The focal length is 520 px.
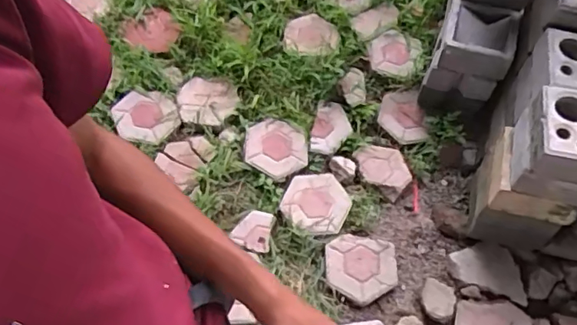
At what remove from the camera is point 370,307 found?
57.43 inches

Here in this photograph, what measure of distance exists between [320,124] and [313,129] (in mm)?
30

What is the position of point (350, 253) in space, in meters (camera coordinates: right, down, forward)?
(0.178, 0.262, 1.488)

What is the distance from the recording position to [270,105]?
1.69 metres

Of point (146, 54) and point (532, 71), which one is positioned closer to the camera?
point (532, 71)

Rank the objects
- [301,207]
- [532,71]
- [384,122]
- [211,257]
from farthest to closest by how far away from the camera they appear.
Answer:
[384,122] → [301,207] → [532,71] → [211,257]

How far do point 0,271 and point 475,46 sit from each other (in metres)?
1.47

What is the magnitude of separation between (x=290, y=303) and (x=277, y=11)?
1.46 m

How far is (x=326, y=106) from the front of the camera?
171.0cm

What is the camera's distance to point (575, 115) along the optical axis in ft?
3.85

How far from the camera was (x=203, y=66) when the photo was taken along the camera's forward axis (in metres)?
1.73

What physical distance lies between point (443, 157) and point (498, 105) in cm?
24.8

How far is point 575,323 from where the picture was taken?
141.4 cm

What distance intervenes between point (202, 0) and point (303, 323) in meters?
1.53

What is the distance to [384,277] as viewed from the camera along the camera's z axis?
1452 millimetres

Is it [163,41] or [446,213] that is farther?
[163,41]

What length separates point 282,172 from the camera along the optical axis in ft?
5.27

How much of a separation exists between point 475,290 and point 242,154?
2.631ft

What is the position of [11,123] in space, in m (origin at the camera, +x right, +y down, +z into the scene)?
(-0.130, -0.018, 0.242)

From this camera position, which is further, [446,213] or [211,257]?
[446,213]

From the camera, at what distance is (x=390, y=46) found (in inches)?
71.64

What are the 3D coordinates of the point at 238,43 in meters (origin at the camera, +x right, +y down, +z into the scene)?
(-0.170, -0.403, 1.746)

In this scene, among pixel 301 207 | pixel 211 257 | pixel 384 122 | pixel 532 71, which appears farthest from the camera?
pixel 384 122
